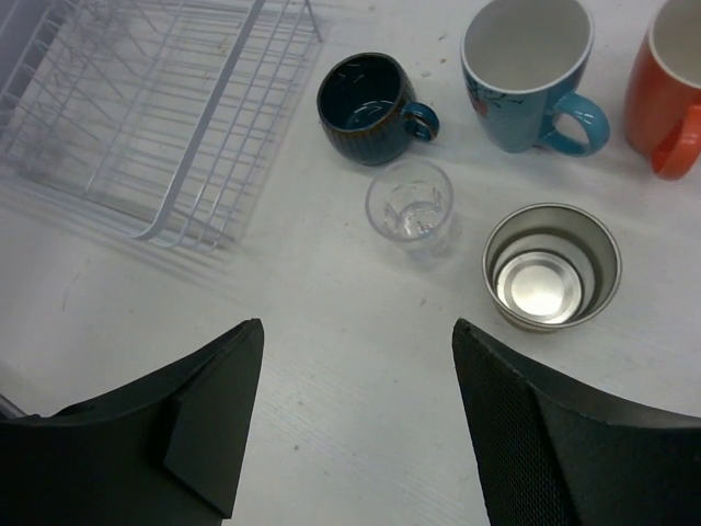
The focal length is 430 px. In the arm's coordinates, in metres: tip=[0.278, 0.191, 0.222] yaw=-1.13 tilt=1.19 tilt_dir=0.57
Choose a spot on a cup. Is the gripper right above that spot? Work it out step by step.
Cup: pixel (527, 48)
Spot straight below the gripper: (441, 366)
Gap right in the image ~ 0.085 m
Gap up in the image ~ 0.212 m
Image right, in the arm's axes = (cos(yaw), sin(yaw)) = (cos(-1.13), sin(-1.13)) = (0.427, -0.904)
Image up, in the arm's axes = (-sin(yaw), cos(yaw)) = (0.904, 0.427)
Move = gap right * image right + gap up * image up = 0.085 * (0.427, -0.904) + 0.212 * (0.904, 0.427) = (0.228, 0.014) m
Goal = tip + move = (0.278, 0.191) + (0.228, 0.014) = (0.506, 0.205) m
Distance to move = sqrt(0.228**2 + 0.014**2) = 0.228 m
Lined up (within 0.02 m)? 0.228 >= 0.02, so no
